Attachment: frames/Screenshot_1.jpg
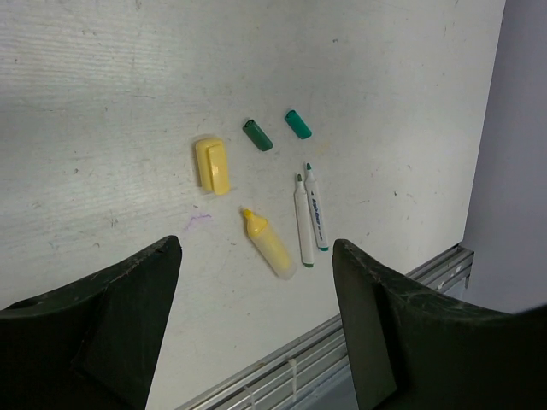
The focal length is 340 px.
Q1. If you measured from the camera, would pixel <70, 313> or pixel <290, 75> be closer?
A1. pixel <70, 313>

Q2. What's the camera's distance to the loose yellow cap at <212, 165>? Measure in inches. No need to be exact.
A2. 10 in

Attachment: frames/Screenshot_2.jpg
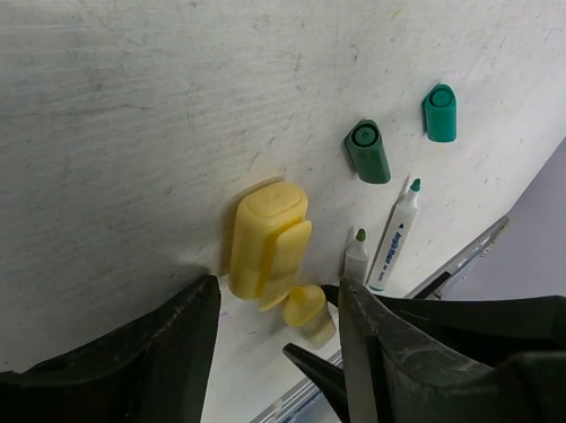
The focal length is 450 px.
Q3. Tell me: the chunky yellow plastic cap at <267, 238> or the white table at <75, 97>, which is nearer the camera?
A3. the white table

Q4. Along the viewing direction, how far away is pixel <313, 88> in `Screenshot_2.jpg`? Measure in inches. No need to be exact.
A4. 5 in

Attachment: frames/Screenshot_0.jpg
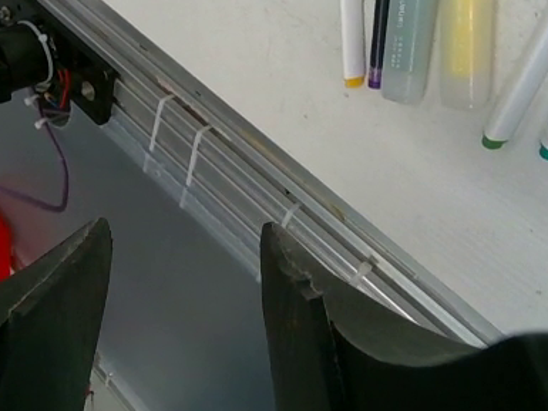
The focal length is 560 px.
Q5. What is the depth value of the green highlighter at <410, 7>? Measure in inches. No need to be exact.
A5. 11 in

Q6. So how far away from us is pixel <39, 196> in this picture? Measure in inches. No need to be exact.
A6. 29 in

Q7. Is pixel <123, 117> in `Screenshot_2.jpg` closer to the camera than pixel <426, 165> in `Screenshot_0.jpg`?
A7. yes

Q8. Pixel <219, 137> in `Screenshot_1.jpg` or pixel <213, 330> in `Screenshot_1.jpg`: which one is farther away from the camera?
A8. pixel <213, 330> in `Screenshot_1.jpg`

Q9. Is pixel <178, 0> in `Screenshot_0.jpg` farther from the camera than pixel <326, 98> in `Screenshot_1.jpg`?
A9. yes

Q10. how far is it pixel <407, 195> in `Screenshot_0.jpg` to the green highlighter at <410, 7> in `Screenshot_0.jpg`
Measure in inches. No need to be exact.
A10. 5 in

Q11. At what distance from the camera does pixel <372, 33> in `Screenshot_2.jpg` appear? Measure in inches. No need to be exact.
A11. 5 in

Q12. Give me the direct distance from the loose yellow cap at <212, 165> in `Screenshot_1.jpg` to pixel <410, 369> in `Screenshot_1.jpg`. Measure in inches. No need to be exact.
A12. 9 in

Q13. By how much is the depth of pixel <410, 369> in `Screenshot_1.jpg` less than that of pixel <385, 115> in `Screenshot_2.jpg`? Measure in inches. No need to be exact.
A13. 4 in

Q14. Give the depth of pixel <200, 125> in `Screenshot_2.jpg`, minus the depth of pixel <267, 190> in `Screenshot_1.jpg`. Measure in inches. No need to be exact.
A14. -9 in

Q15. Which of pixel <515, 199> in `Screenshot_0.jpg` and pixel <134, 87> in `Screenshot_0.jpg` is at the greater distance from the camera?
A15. pixel <134, 87> in `Screenshot_0.jpg`

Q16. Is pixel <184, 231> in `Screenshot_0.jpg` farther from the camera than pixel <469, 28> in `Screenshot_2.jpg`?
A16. yes

